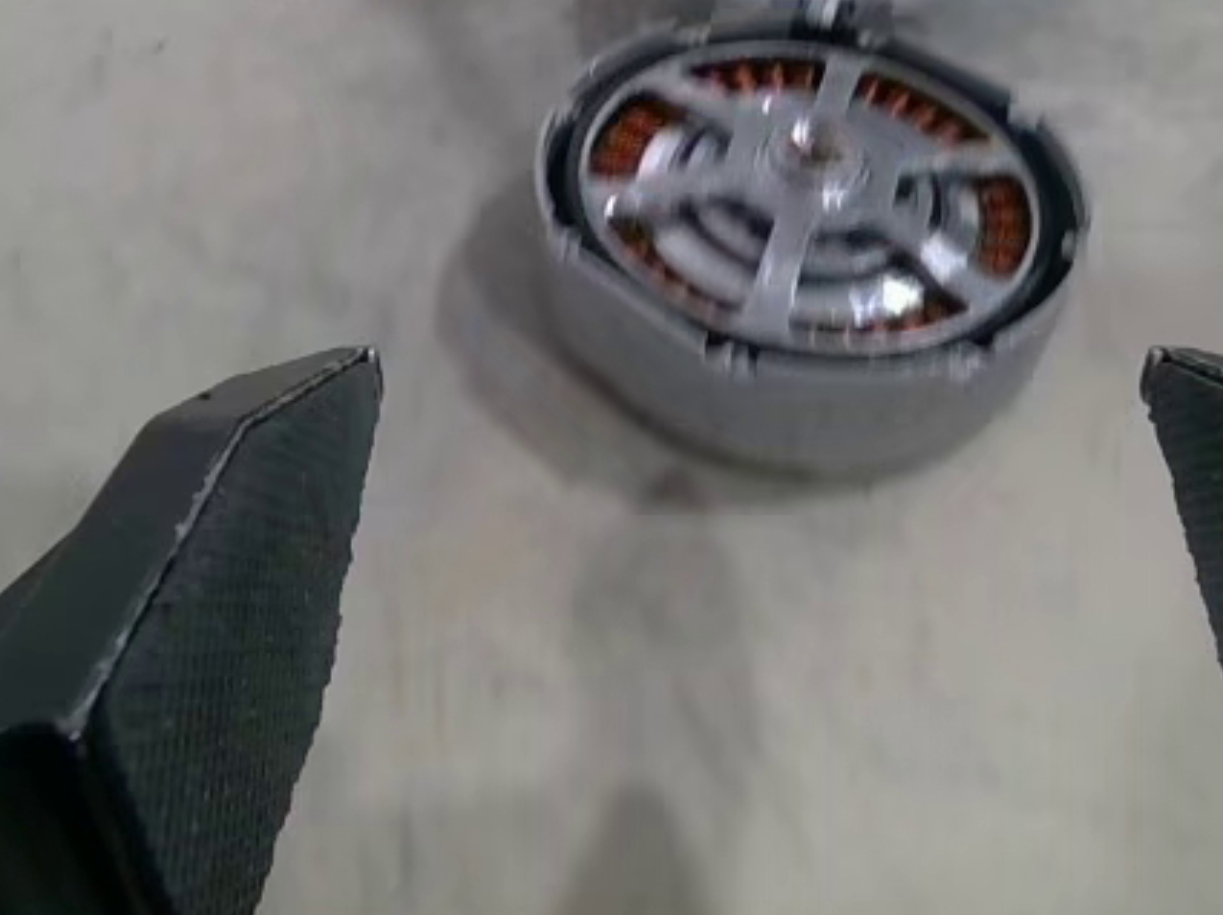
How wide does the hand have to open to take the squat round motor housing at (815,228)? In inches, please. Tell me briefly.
The real width of the squat round motor housing at (815,228) is roughly 3.5 in.
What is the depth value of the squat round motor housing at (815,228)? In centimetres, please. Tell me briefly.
The squat round motor housing at (815,228) is at a depth of 19.8 cm.
